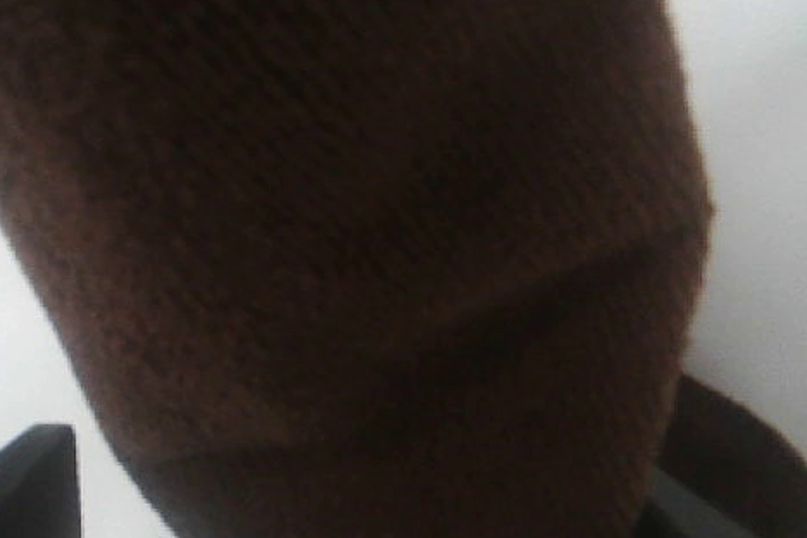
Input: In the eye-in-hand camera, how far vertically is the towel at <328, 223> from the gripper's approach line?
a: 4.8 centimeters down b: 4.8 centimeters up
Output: b: 4.8 centimeters up
